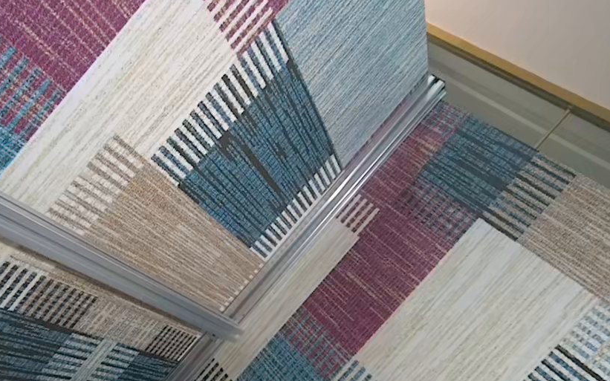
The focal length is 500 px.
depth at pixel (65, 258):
52 centimeters
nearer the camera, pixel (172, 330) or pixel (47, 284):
pixel (47, 284)
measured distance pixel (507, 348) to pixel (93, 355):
65 centimeters
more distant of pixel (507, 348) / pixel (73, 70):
pixel (507, 348)
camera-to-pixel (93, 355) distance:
73 centimeters
